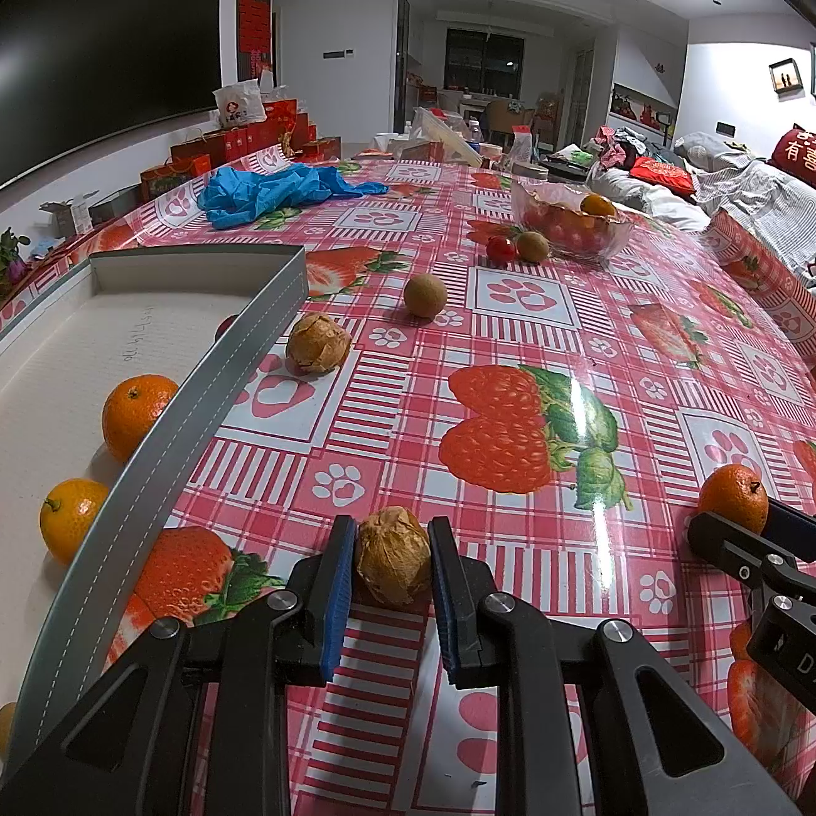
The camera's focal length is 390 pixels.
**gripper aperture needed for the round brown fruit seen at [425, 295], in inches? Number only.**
1.0

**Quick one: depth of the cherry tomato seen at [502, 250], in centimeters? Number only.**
26.7

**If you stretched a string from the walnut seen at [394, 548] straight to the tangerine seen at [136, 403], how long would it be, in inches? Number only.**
4.2

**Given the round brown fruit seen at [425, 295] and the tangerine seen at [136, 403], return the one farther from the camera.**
round brown fruit

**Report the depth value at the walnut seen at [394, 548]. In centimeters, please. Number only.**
10.6

